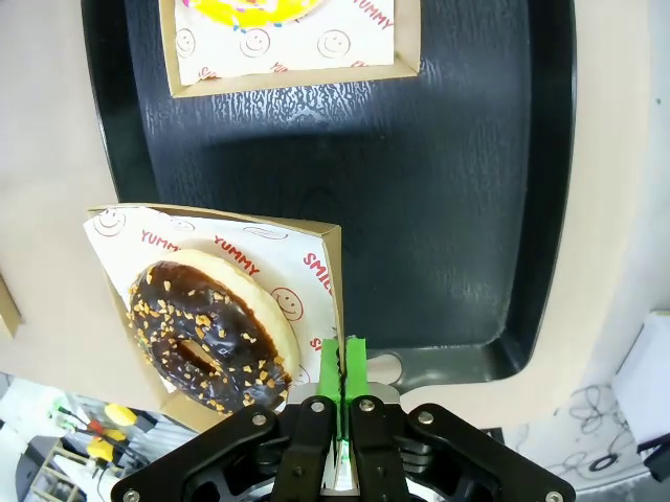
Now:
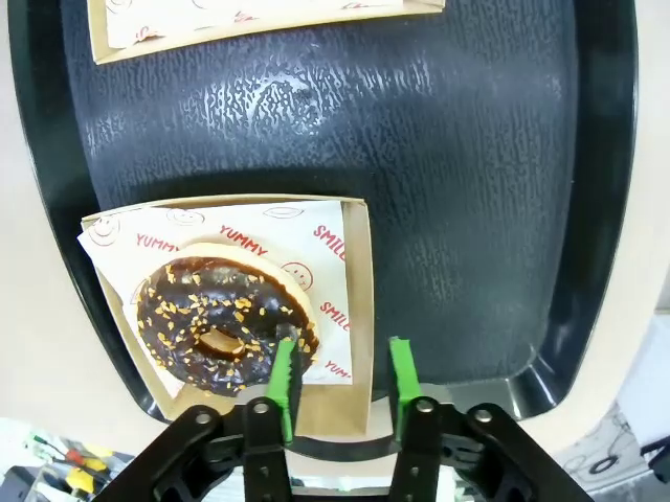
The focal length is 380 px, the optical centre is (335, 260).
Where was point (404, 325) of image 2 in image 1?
[395, 297]
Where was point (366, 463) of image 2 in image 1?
hidden
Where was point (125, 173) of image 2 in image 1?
[185, 173]
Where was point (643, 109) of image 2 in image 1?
[592, 131]
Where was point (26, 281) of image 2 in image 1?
[84, 257]
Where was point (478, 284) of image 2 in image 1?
[452, 267]
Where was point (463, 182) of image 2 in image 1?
[438, 189]
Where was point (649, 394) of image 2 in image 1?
[647, 393]
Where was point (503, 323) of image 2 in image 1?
[473, 299]
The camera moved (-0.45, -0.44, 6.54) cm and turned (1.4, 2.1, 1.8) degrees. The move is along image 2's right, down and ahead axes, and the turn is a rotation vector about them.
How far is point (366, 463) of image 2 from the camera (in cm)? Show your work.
In image 1: hidden, so can't triangulate
Estimated depth ~ 27.6 cm
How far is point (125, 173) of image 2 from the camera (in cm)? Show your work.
In image 1: (185, 173)
Lens distortion: too large to triangulate
Estimated depth ~ 17.1 cm
